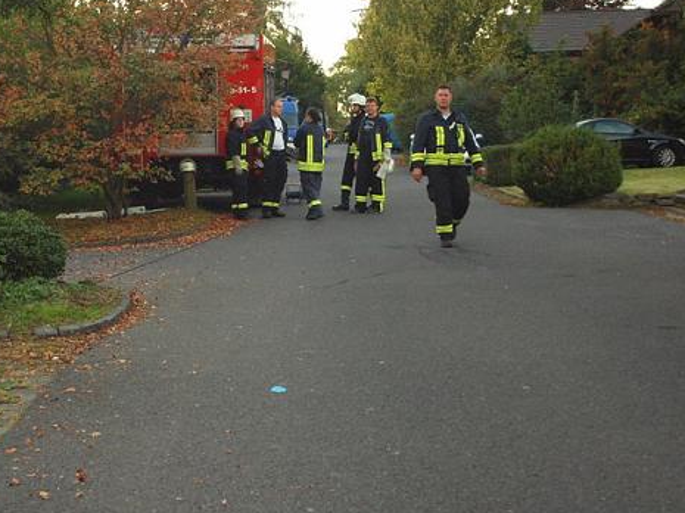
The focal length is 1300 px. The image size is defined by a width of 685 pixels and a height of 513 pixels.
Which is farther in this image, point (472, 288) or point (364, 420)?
point (472, 288)

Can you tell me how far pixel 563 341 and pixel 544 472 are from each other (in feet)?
11.9

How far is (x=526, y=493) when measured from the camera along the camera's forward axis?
5835 millimetres

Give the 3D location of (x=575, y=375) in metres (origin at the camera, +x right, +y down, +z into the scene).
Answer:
(1.49, 0.76, 8.50)

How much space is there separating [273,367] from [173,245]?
9.59 metres

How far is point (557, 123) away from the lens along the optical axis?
33.6 m

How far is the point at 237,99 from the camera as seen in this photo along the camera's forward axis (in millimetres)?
23106

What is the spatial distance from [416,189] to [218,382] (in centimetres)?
1970

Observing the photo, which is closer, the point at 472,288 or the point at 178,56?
the point at 472,288

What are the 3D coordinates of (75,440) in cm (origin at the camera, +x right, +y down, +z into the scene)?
(-143, 99, 689)

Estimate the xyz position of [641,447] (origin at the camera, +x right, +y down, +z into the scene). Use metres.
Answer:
(1.49, 0.96, 6.66)

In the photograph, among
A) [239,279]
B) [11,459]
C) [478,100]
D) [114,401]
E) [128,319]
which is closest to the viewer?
[11,459]

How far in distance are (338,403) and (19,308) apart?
4.28m

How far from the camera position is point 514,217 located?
20498mm

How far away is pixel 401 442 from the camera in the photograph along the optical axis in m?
6.73

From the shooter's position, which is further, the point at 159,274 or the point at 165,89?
the point at 165,89

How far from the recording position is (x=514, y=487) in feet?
19.4

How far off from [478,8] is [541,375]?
4373 cm

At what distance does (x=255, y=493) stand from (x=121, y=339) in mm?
4522

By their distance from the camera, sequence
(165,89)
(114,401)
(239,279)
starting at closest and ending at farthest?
(114,401), (239,279), (165,89)

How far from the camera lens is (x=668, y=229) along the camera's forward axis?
1826cm

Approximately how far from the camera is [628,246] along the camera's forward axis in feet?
52.4

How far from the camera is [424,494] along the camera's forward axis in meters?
5.81
